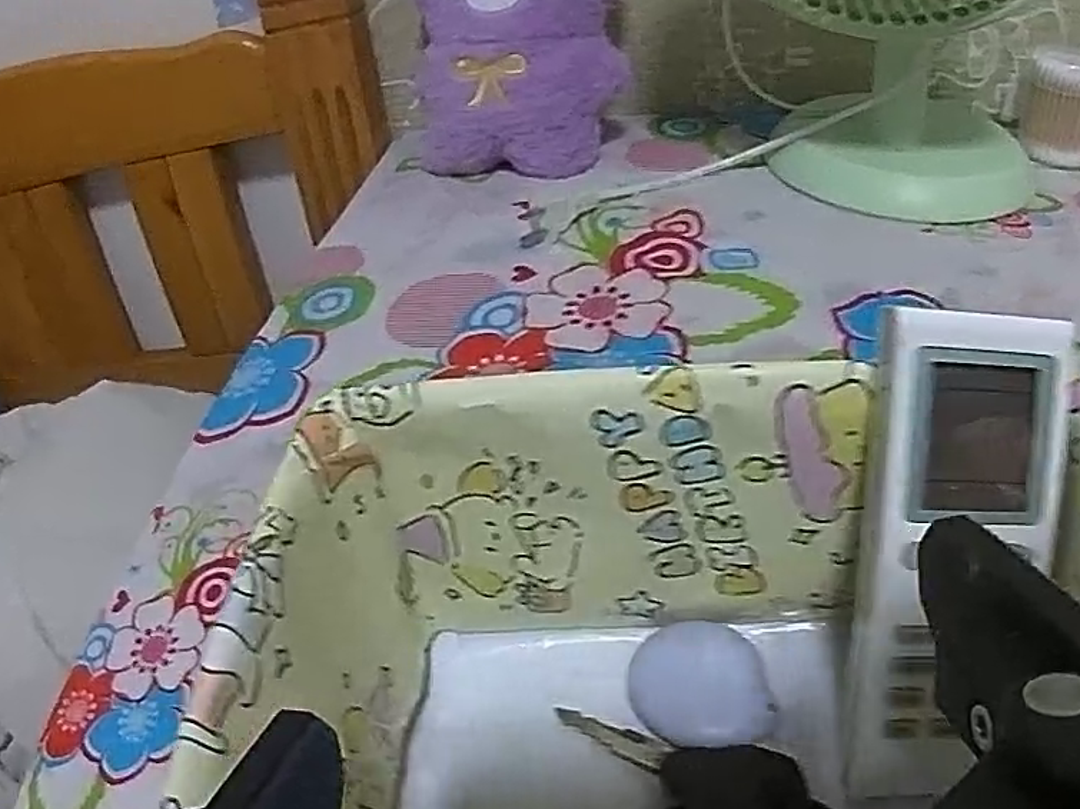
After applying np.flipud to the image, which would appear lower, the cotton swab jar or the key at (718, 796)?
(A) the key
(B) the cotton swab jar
(B)
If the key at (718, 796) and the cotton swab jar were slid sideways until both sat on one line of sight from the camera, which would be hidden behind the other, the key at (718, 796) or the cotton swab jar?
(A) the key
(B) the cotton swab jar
(B)
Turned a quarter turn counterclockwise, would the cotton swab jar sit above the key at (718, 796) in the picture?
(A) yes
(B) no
(A)
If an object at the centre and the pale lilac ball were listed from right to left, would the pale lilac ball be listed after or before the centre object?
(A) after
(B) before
(B)
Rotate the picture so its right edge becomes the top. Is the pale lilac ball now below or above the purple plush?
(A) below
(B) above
(B)
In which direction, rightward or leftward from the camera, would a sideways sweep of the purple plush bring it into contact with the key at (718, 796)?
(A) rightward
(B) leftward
(A)
